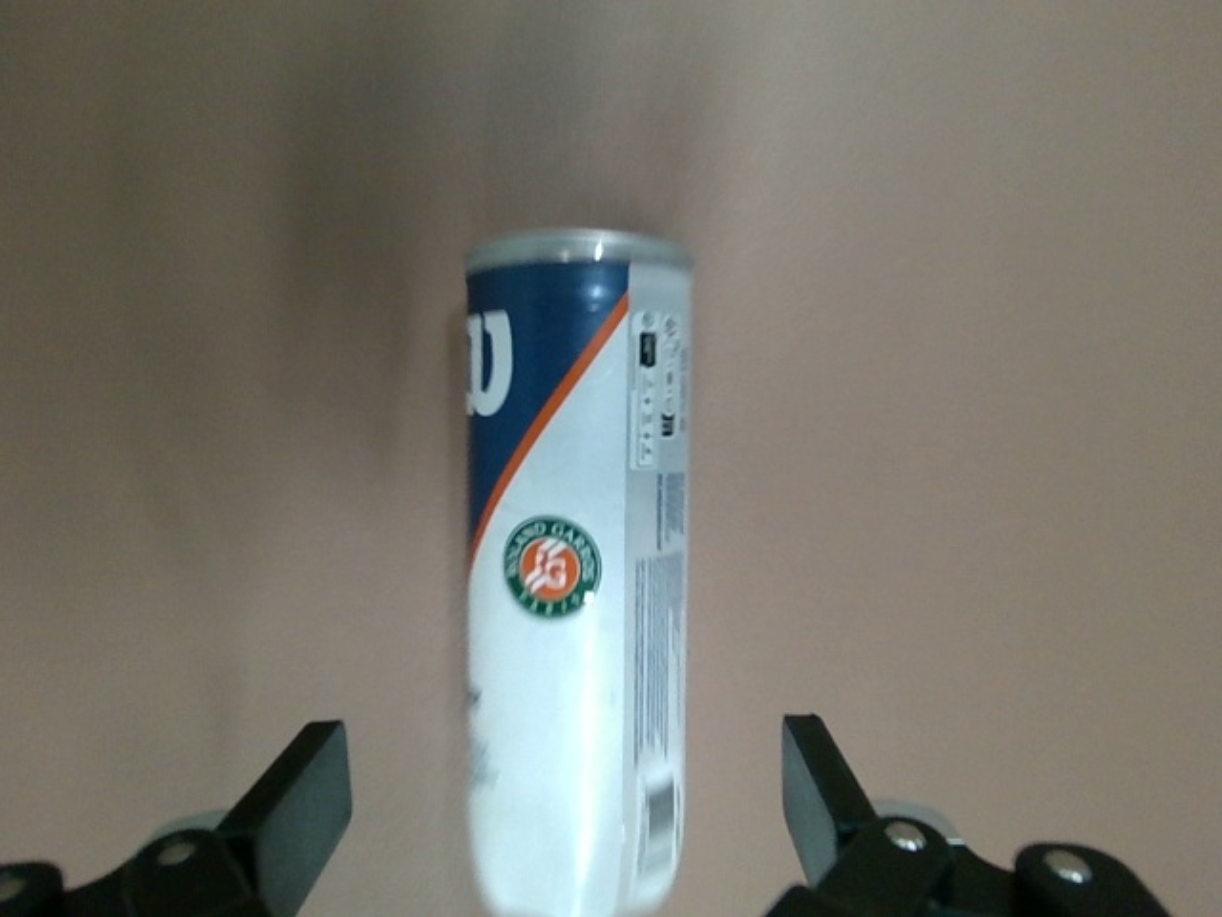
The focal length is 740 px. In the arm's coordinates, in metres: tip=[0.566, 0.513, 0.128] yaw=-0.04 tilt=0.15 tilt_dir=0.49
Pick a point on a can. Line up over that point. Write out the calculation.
Can: pixel (579, 314)
Where the gripper would land: (557, 674)
Gap right in the image ≈ 0.007 m
Gap up in the image ≈ 0.097 m
Image right, in the arm's axes = (cos(yaw), sin(yaw)) = (cos(-0.04), sin(-0.04)) = (0.999, -0.040)
Image up, in the arm's axes = (-sin(yaw), cos(yaw)) = (0.040, 0.999)
Move = gap right × image right + gap up × image up = 0.007 × (0.999, -0.040) + 0.097 × (0.040, 0.999) = (0.011, 0.097) m
New position = tip + move = (0.566, 0.513) + (0.011, 0.097) = (0.577, 0.610) m
Distance to move = √(0.011² + 0.097²) = 0.098 m
Lined up before moving (within 0.02 m)? 0.098 ≥ 0.02, so no
